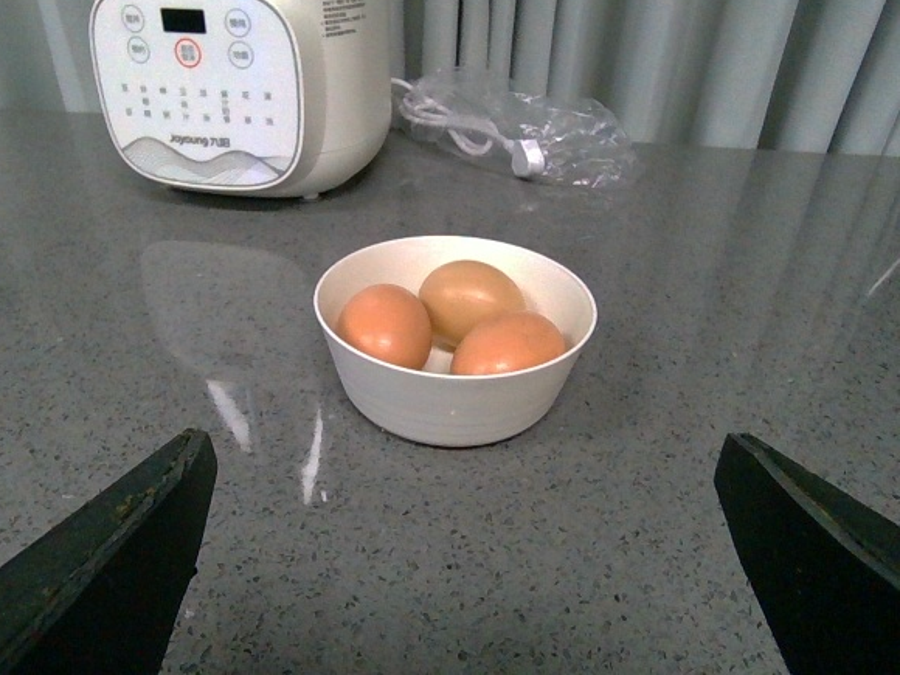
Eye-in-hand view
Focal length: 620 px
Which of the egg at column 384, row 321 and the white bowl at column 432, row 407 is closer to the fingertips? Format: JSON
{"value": "white bowl"}

